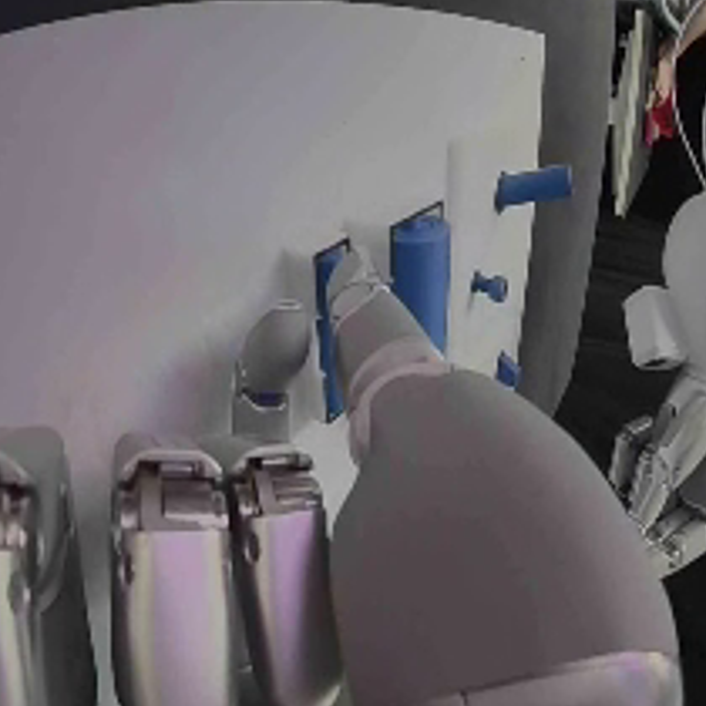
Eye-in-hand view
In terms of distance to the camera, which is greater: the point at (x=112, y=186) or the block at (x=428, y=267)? the block at (x=428, y=267)
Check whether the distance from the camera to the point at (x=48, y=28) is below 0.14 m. yes
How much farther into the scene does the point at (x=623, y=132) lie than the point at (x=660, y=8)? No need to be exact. 0.42 m
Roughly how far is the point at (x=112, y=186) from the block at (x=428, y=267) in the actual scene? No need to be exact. 0.11 m
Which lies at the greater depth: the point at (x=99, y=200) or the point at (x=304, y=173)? the point at (x=304, y=173)
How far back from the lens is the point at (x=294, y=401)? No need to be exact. 0.17 m
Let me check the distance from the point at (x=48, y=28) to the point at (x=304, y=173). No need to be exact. 0.09 m
